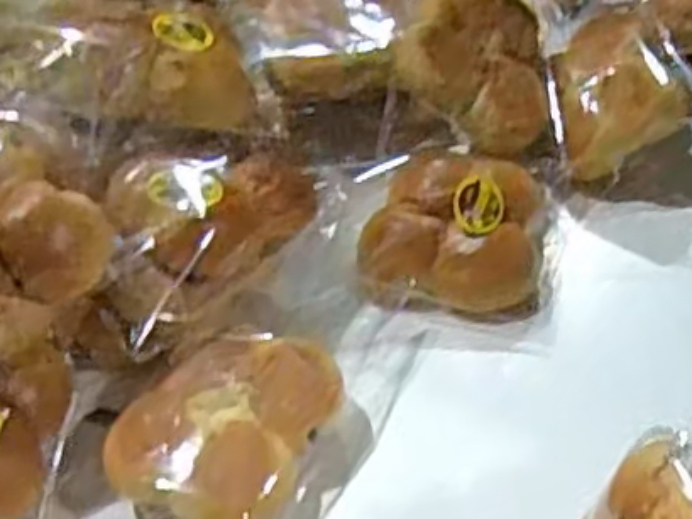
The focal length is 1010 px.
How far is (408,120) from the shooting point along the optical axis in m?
0.667

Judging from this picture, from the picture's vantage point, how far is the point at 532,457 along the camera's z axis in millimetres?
536

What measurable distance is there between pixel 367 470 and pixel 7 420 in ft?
0.610

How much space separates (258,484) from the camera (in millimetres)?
518

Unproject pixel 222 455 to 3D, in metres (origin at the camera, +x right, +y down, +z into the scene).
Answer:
(-0.063, 0.102, 0.527)

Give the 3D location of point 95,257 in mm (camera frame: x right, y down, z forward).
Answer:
(-130, 0, 552)

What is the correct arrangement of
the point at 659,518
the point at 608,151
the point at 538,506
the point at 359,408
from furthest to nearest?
the point at 608,151 > the point at 359,408 > the point at 538,506 > the point at 659,518

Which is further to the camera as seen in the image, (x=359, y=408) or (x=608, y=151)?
(x=608, y=151)

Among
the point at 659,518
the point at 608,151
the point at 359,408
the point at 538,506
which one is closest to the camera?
the point at 659,518

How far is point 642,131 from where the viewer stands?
2.051 feet

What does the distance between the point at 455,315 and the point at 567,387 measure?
8.4 centimetres

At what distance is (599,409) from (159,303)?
0.248 metres

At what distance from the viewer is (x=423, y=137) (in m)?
0.670

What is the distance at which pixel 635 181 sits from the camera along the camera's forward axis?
26.56 inches

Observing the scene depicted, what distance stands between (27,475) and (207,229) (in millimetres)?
161

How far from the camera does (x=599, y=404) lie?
1.803 feet

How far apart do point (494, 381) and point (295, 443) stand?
12.5cm

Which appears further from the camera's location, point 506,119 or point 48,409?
point 506,119

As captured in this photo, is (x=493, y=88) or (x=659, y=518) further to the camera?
(x=493, y=88)

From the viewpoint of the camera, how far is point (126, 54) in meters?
0.592

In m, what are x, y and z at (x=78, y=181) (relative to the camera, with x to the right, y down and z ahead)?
(-0.146, -0.042, 0.584)

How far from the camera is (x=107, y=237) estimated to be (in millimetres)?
555

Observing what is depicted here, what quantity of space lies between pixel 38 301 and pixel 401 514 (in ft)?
0.709
